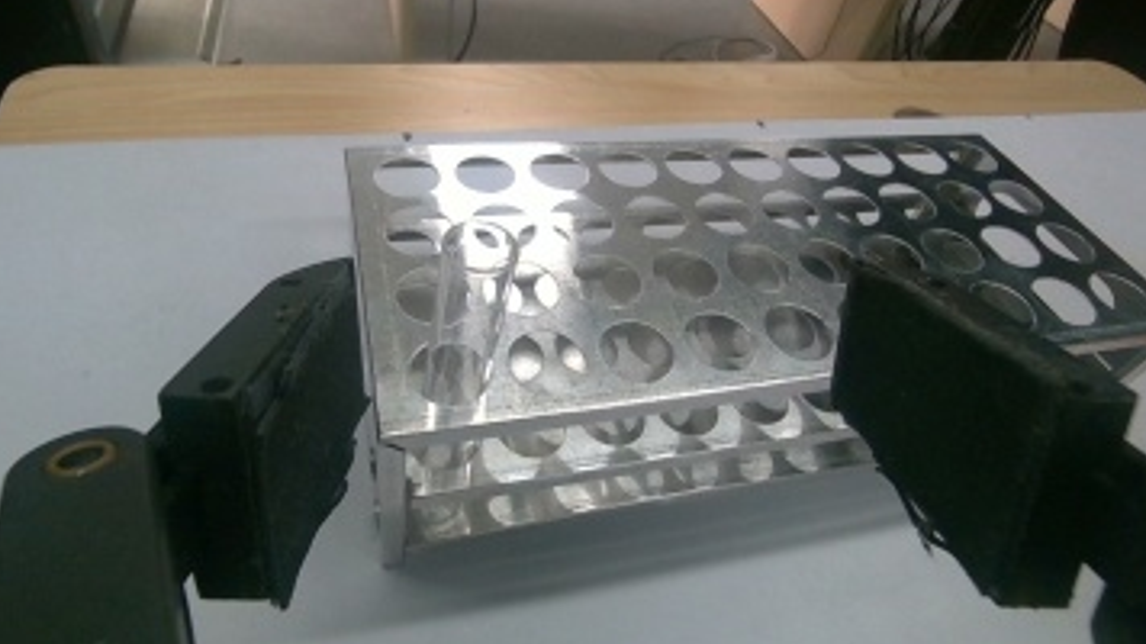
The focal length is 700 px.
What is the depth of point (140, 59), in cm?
155.7
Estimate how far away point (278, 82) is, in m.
0.40
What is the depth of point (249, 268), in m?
0.27
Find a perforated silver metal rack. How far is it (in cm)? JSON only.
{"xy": [690, 236], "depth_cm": 20.5}
